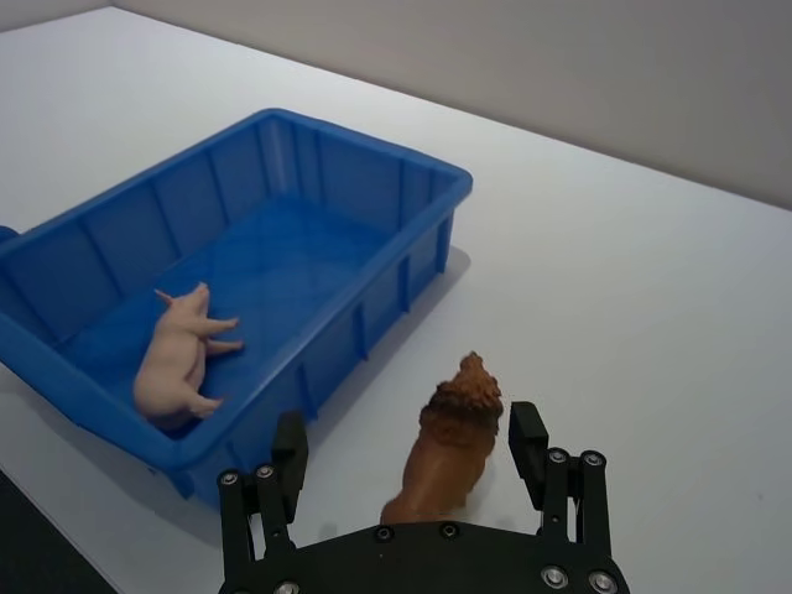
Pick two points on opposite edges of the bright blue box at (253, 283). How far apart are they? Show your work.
True span ≈ 17.7 cm
Opposite edges: (133, 178), (351, 369)
Span in pixels = sqrt((351 - 133)^2 + (369 - 178)^2) = 290 px
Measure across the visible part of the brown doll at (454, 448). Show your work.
True span ≈ 2.9 cm
Opposite edges: (420, 435), (486, 460)
Span in pixels = sqrt((486 - 420)^2 + (460 - 435)^2) = 71 px
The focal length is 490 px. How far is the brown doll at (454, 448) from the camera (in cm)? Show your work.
Depth = focal length * true span / span in pixels = 490 * 2.9 / 71 = 20.0 cm
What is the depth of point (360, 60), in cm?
58.2
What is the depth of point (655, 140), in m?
0.45
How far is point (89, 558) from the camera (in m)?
0.21
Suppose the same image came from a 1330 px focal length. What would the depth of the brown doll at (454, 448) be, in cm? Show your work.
Depth = focal length * true span / span in pixels = 1330 * 2.9 / 71 = 54.3 cm
